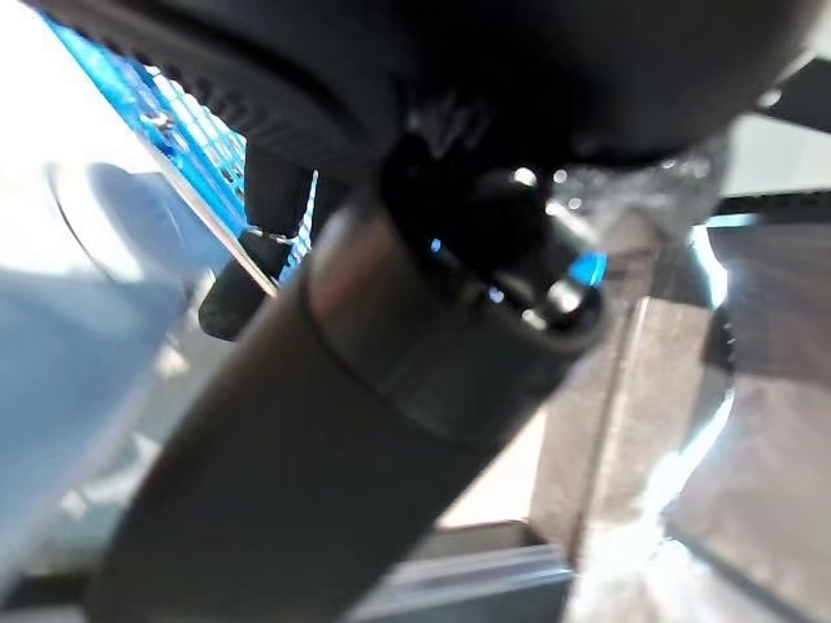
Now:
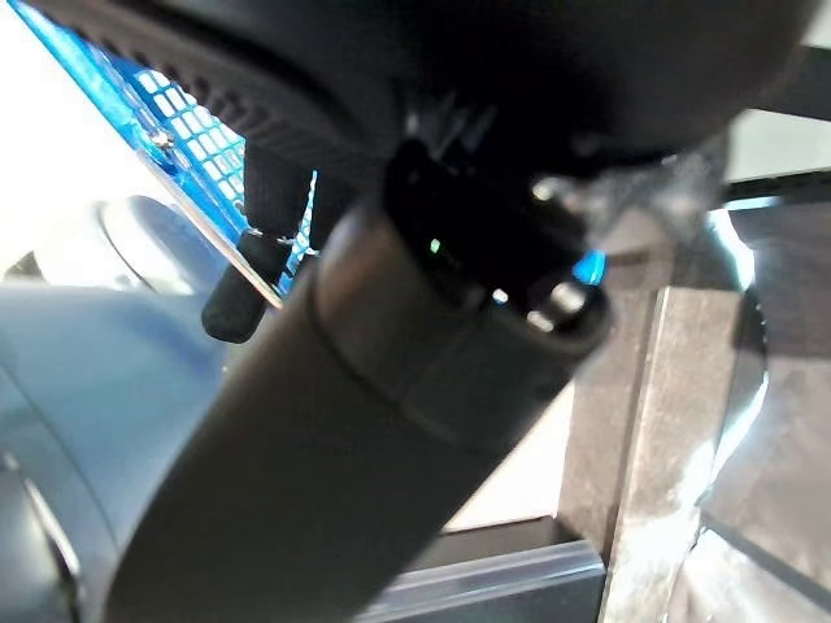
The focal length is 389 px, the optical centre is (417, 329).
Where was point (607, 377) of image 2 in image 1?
[582, 383]
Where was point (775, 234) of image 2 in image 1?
[749, 255]
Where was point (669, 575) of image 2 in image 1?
[631, 583]
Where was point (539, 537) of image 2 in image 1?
[508, 541]
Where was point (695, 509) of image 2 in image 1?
[659, 518]
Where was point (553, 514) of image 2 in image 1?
[523, 518]
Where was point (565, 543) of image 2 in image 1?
[532, 546]
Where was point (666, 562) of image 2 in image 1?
[629, 570]
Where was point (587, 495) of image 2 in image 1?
[556, 500]
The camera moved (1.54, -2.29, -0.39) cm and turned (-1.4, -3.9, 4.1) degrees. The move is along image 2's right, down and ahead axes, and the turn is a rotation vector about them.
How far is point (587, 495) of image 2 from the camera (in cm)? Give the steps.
Same point in image 1: (556, 500)
Lens distortion: small
With the camera's turn undone = (556, 500) rotated by (1.4, 3.9, -4.1) degrees = (597, 482)
Parallax in y = 482 − 495 = -13 px
Pixels from centre = 482 − 329 = 153 px
Depth = (focal length × move down − pixels from centre × move ahead) / parallax = (389 × (-2.29) − 153 × (-0.39)) / (-13) = (-890.81 − (-59.67)) / (-13) = -831.14 / (-13) = 63.9 cm
